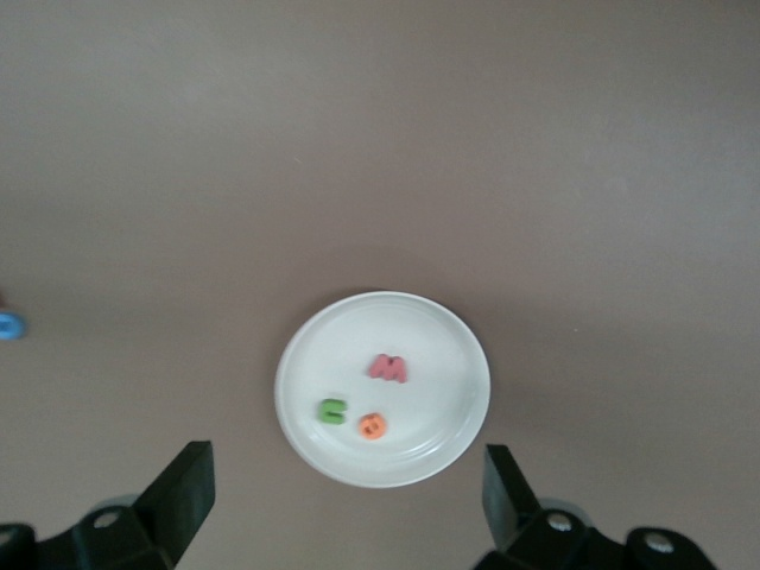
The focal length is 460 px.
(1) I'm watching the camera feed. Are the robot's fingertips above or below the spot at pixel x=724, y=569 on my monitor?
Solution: In the photo, the robot's fingertips are above the spot at pixel x=724, y=569.
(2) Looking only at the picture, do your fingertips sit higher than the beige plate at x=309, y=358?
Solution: No.
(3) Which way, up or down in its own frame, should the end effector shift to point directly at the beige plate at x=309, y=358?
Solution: It's down in the gripper's frame.
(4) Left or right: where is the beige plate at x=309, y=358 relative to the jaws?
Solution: Hmm, left.
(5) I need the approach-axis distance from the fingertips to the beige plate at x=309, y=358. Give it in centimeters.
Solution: About 26.4 cm.
